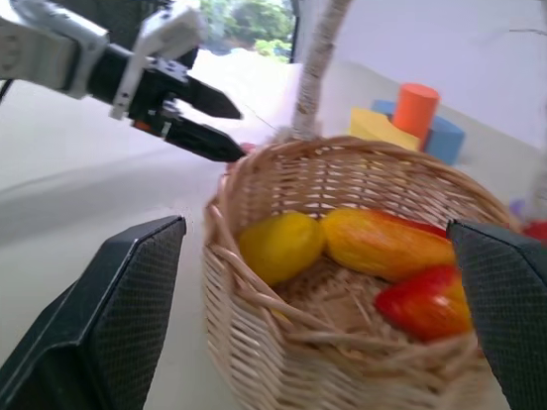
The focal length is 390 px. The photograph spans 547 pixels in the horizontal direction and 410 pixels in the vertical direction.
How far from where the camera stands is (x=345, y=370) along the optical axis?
152 mm

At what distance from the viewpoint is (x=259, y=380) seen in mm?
193

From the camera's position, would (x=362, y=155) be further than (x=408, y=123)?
No

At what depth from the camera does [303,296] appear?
0.911 feet

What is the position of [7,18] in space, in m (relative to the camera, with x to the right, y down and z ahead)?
(-0.170, -0.120, 0.253)

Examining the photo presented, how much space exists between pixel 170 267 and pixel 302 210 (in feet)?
0.735

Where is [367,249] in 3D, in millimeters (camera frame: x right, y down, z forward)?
(68, 32, 282)

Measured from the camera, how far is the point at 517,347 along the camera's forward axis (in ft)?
0.233

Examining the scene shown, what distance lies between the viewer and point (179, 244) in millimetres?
99

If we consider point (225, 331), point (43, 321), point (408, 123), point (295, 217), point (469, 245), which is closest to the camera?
point (43, 321)

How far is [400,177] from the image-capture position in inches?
12.08

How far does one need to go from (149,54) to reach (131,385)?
27.0 centimetres

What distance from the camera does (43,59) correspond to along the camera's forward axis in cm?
27.7

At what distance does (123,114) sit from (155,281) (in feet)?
0.828

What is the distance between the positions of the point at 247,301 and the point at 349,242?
0.137 meters

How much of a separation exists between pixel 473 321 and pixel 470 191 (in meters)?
0.208

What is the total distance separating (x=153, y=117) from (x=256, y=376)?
208mm

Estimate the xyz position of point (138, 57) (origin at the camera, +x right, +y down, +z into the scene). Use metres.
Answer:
(-0.098, -0.107, 0.286)

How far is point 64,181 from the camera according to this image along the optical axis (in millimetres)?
396

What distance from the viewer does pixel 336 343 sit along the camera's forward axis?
0.148 meters

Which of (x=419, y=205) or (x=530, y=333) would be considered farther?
(x=419, y=205)

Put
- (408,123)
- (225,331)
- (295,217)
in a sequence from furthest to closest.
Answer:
(408,123)
(295,217)
(225,331)

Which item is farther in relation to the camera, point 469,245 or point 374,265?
point 374,265
